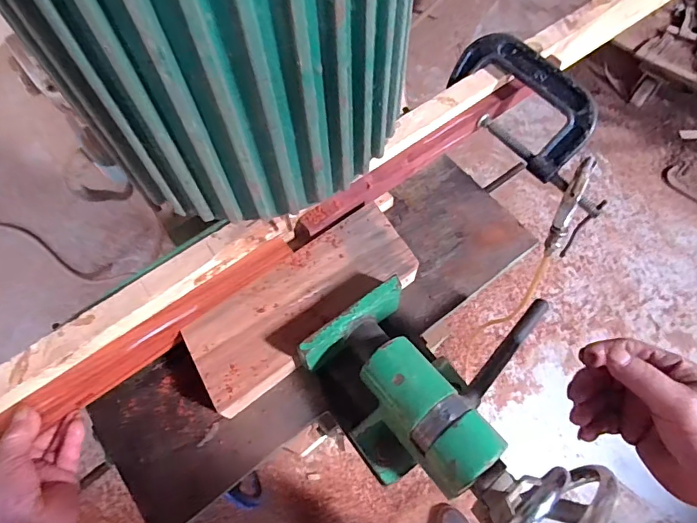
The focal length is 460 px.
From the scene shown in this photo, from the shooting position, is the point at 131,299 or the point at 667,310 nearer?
the point at 131,299

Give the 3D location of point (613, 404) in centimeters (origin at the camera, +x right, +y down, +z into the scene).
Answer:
(21.3, 11.4, 36.9)

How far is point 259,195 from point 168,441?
0.333 m

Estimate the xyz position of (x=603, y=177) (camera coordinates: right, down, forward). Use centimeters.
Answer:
(89.3, -29.3, 161.5)

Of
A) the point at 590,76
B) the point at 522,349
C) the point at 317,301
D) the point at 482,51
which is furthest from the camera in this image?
the point at 590,76

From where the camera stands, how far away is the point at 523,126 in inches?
66.04

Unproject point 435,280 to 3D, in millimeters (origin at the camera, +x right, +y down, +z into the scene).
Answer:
(104, 23, 551)

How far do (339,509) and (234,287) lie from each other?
93.0cm

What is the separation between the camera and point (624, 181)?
1614mm

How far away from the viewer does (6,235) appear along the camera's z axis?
5.187ft

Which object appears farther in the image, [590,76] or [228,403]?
[590,76]

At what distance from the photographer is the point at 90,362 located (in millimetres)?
450

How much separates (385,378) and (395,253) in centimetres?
15.0

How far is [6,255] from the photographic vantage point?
154.5cm

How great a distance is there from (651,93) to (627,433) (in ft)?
5.570

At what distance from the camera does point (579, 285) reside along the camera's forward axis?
1445 millimetres

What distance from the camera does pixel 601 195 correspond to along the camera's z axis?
5.259ft

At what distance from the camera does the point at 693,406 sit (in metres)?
0.306

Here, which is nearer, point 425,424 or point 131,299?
point 425,424

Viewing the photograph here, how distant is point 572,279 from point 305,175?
139.1 centimetres

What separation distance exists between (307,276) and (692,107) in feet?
6.296

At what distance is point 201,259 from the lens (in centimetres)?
48.0

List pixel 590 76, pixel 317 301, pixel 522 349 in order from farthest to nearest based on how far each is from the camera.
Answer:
pixel 590 76, pixel 522 349, pixel 317 301
